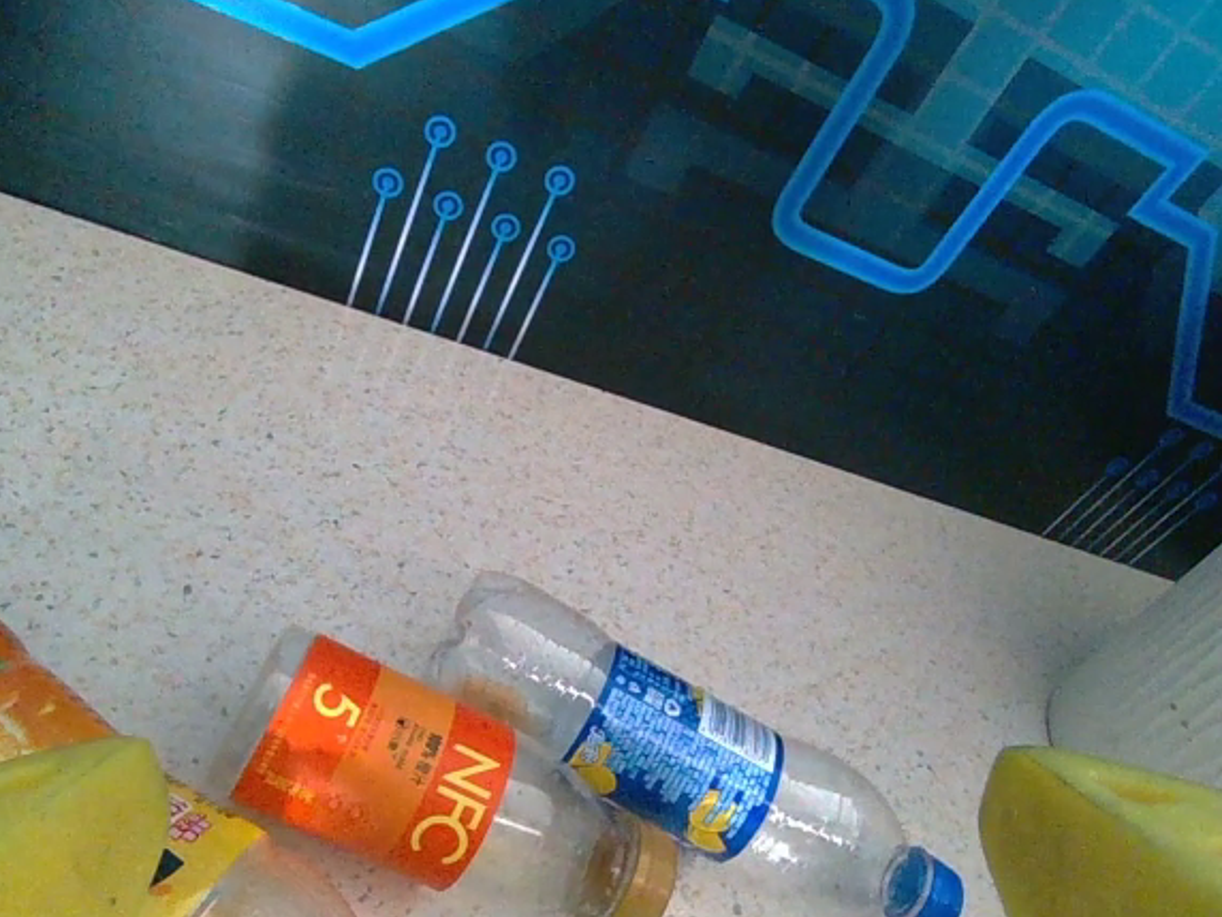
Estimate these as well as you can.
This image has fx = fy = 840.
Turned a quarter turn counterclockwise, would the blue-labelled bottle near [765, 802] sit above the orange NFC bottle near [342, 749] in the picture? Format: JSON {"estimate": "yes"}
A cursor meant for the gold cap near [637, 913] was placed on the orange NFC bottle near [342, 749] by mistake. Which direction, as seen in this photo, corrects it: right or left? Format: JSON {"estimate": "right"}
